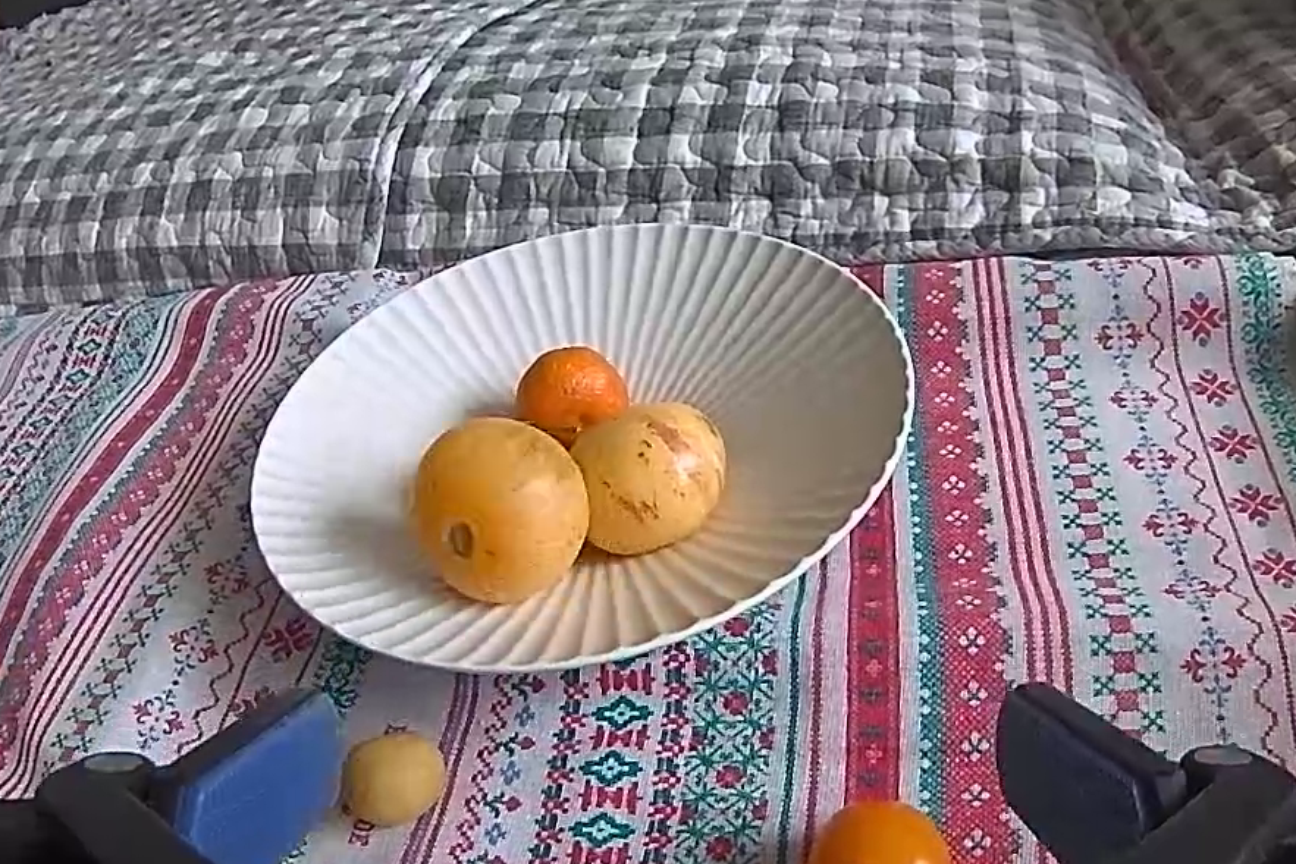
The larger yellow round fruit at pixel column 501, row 496 — how wide is it in reality, in cm?
=> 4.9cm.
Give me the range from the camera to the white ribbed plate at pixel column 737, row 324. Report lengths in cm.
=> 38.5cm.
How much distance lies between the white ribbed plate at pixel column 737, row 324 and the larger yellow round fruit at pixel column 501, row 496, point to point, in cm?
=> 12.8cm.
